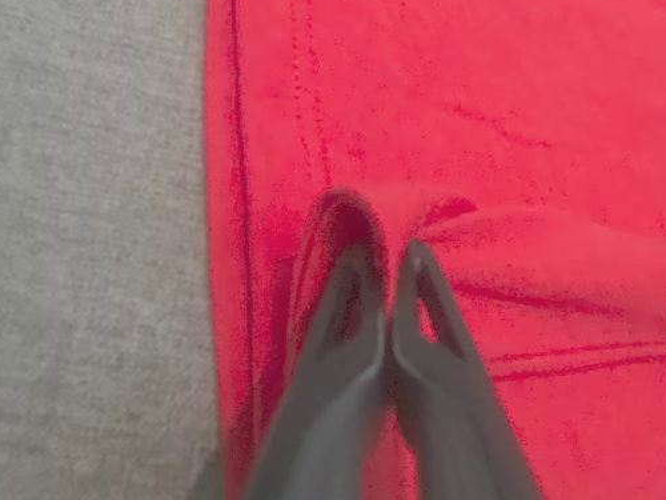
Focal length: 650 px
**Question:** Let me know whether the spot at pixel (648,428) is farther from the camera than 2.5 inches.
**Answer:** Yep

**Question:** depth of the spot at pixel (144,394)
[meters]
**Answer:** ~0.114 meters

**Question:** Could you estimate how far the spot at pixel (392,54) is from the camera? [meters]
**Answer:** ~0.153 meters

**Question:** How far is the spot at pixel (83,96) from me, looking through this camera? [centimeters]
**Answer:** ~12.7 centimeters

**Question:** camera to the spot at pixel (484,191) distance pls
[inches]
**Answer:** ~5.7 inches

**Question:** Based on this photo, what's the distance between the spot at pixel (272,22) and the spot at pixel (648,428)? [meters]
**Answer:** ~0.120 meters

